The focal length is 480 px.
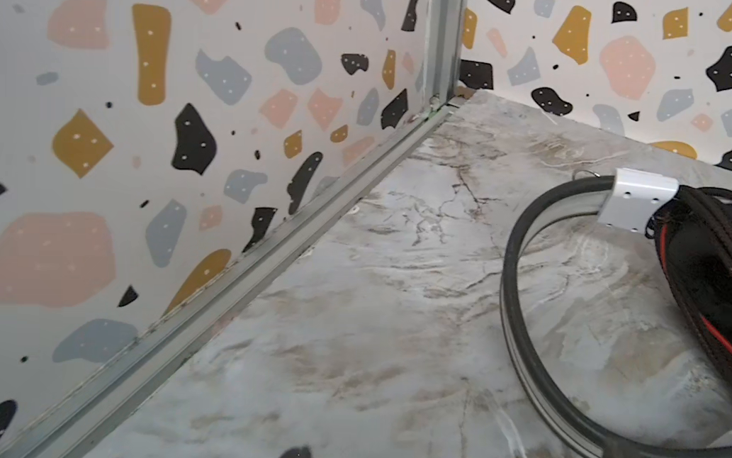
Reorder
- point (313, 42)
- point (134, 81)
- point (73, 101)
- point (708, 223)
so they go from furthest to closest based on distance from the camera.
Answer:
point (313, 42), point (134, 81), point (73, 101), point (708, 223)

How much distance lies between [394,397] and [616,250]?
19.3cm

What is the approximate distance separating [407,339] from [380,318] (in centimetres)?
2.1

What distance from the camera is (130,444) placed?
0.24 metres

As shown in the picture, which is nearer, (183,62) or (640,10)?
(183,62)

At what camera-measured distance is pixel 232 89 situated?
338 mm

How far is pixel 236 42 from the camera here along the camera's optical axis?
1.068 ft

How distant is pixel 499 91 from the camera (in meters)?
0.55

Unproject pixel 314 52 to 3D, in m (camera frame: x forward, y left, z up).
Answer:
(0.388, 0.037, 0.131)

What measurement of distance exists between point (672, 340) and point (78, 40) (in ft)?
1.15

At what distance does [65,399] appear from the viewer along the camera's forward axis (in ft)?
1.03

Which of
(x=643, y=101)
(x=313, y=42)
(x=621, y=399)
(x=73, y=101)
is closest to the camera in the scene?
(x=621, y=399)

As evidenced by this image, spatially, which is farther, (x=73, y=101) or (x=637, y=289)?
(x=637, y=289)

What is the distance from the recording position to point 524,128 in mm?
455

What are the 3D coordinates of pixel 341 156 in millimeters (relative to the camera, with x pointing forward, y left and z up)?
(468, 19, 65)

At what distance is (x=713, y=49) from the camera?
39.4 centimetres

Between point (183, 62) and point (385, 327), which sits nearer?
point (385, 327)

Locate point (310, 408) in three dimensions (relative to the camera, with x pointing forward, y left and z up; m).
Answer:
(0.246, 0.024, -0.081)

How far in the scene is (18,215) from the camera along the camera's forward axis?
26.1 cm

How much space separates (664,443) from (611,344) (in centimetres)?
5.7

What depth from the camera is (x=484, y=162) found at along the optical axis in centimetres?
41.0

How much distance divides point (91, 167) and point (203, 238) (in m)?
0.09

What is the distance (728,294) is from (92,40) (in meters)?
0.34
